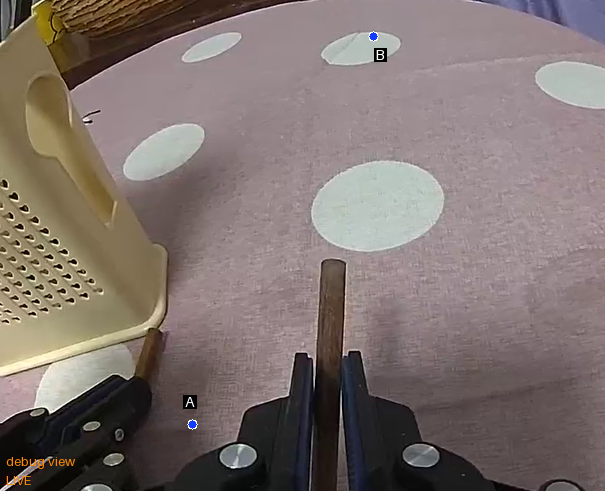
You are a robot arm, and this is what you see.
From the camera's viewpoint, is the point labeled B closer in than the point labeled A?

No

